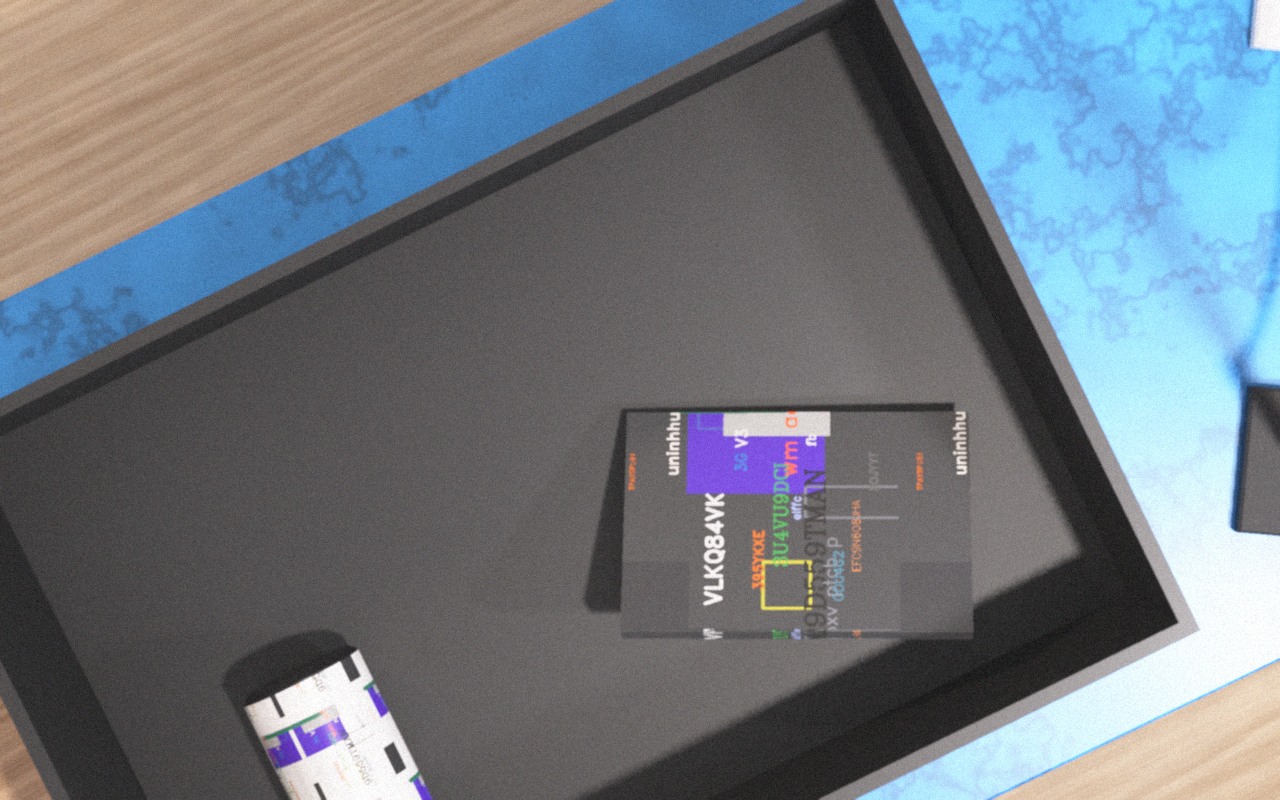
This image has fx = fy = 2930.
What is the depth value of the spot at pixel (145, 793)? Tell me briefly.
Maybe 1.76 metres.
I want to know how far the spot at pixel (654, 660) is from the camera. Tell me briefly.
Its depth is about 1.76 metres.
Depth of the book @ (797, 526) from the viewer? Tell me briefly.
1.70 metres.
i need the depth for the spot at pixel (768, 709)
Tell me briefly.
The camera is 1.76 metres from the spot at pixel (768, 709).
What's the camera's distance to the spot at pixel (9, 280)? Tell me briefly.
Maybe 2.45 metres.
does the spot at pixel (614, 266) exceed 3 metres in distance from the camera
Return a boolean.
False
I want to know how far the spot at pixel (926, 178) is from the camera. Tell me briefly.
It's about 1.74 metres away.
